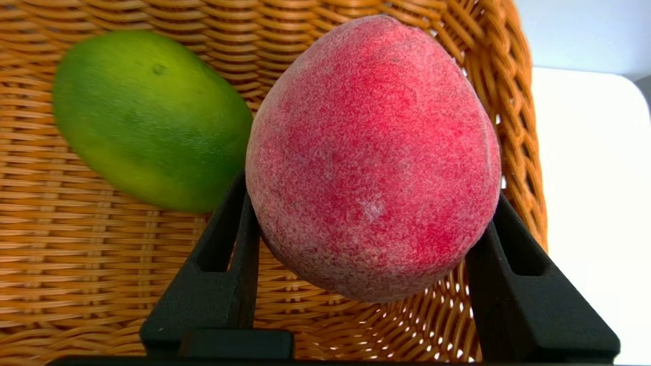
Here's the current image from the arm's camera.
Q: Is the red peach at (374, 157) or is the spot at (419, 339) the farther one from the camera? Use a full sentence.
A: Between the spot at (419, 339) and the red peach at (374, 157), the one that lies farther from the camera is the spot at (419, 339).
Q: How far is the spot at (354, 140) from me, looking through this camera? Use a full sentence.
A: In this image, the depth of the spot at (354, 140) is roughly 7.2 centimeters.
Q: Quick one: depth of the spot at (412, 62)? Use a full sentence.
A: Along the camera's viewing axis, the spot at (412, 62) is 7.7 centimeters out.
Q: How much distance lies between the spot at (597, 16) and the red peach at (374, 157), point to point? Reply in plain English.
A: Straight-line distance, the spot at (597, 16) to the red peach at (374, 157): 20.0 centimeters.
